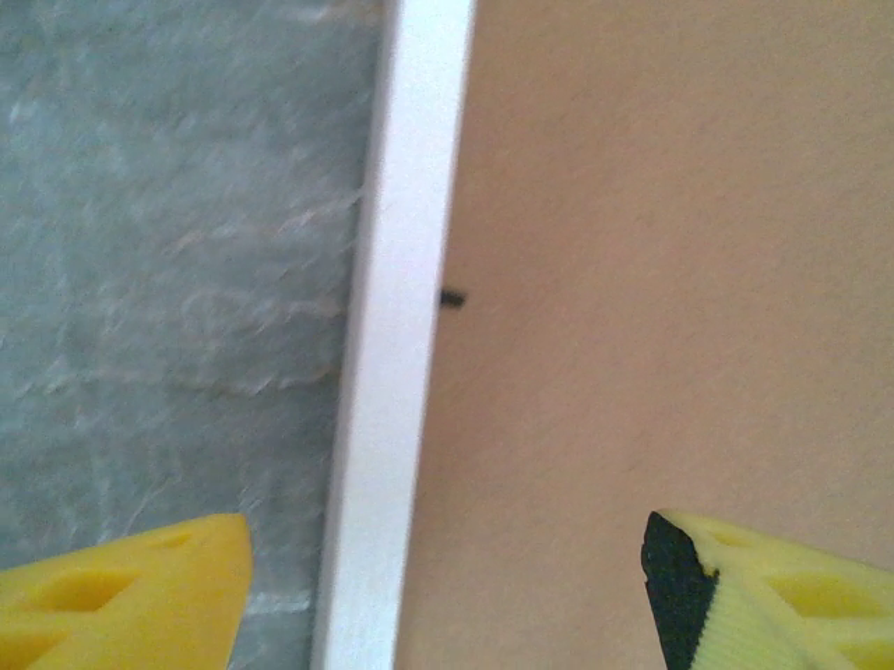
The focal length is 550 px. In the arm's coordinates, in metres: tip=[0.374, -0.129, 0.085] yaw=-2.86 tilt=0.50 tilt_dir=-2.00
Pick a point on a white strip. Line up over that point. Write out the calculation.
White strip: pixel (405, 215)
Going straight down, the gripper lands at: (386, 461)
Error right in the picture ≈ 0.006 m
Error up in the picture ≈ 0.061 m
Picture right, in the arm's axes = (cos(yaw), sin(yaw)) = (cos(-2.86), sin(-2.86)) = (-0.961, -0.278)
Picture up, in the arm's axes = (-sin(yaw), cos(yaw)) = (0.278, -0.961)
Move = error right · picture right + error up · picture up = 0.006 · (-0.961, -0.278) + 0.061 · (0.278, -0.961) = (0.011, -0.060) m
Target = tip + move = (0.374, -0.129) + (0.011, -0.060) = (0.385, -0.189) m
Length of the move = √(0.011² + (-0.060)²) = 0.061 m
Lined up already (within 0.02 m)? 0.061 ≥ 0.02, so no
